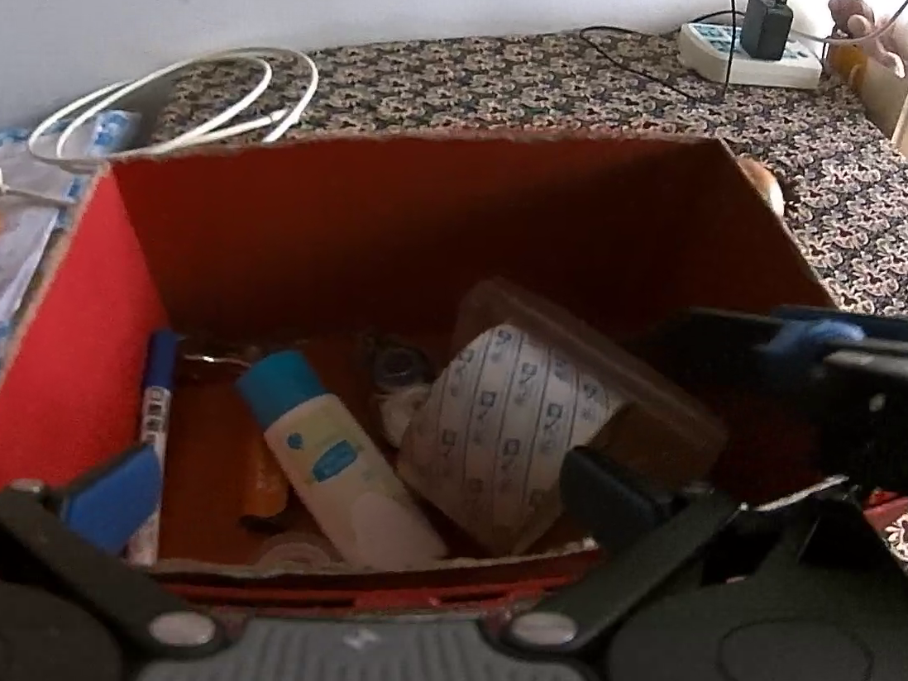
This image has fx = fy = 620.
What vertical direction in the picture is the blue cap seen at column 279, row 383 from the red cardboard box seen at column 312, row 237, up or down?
down
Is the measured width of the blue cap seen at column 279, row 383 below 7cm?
yes
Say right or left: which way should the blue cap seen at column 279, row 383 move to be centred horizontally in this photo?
right
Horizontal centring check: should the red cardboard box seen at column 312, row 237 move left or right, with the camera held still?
right
